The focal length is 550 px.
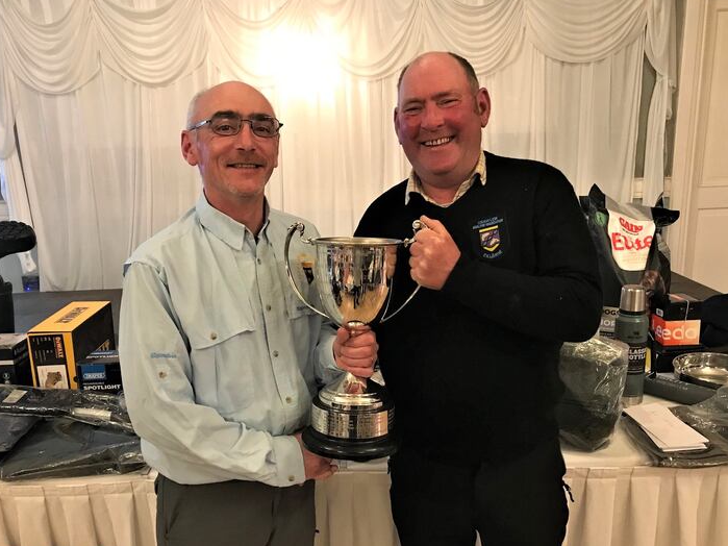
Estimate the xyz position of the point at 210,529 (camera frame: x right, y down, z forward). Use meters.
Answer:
(-0.30, 0.50, 1.05)

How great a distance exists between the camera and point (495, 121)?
4482 mm

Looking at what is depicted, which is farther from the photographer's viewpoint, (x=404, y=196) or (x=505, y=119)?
(x=505, y=119)

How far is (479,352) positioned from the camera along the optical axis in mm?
1099

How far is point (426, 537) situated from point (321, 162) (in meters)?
3.65

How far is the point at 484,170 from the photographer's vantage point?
1156 millimetres

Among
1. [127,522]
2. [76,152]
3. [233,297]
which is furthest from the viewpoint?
[76,152]

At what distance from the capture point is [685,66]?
4.34 meters

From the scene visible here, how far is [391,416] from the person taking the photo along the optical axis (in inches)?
41.6

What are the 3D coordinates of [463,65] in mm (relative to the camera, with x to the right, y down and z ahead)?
(207, -431, 1146)

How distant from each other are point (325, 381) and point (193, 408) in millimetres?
311

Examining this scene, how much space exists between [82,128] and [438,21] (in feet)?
9.40

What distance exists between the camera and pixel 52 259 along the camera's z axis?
4.35 m

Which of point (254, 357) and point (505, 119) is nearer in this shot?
point (254, 357)

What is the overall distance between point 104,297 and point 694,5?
4802 mm

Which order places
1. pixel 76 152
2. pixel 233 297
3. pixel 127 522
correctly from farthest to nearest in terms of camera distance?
pixel 76 152
pixel 127 522
pixel 233 297

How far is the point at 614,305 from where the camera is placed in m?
1.64

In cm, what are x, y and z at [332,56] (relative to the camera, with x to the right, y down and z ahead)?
(-24, -168, 428)

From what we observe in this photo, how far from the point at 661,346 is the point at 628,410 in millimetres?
363

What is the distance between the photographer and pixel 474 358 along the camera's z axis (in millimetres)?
1099

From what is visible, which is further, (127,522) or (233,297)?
(127,522)

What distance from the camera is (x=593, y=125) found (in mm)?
4544

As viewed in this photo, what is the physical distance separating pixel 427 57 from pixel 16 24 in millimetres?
4091
